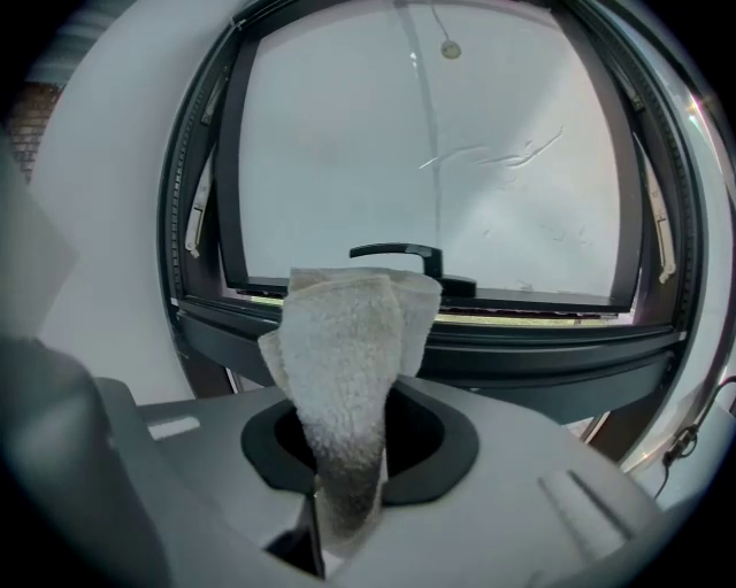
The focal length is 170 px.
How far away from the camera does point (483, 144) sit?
0.546 ft

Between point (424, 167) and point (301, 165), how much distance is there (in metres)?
0.19

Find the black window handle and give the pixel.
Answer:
(432, 260)

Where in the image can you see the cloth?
(351, 368)

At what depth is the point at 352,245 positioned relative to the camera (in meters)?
0.25

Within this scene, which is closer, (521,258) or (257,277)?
(521,258)

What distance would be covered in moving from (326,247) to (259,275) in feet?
0.57

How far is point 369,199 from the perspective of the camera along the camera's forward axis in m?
0.23

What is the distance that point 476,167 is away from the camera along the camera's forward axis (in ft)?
0.59

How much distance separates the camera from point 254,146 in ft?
0.81

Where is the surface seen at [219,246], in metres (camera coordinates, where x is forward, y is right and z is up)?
(0.285, -0.305, 0.088)

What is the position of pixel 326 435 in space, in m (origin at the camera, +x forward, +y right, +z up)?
(0.069, -0.021, -0.072)

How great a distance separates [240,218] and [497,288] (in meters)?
0.48

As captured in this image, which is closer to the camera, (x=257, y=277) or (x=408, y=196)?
(x=408, y=196)

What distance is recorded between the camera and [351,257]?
0.26 meters

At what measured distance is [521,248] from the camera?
7.63 inches

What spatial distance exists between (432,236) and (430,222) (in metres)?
0.02

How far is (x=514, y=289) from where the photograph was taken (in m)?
0.21
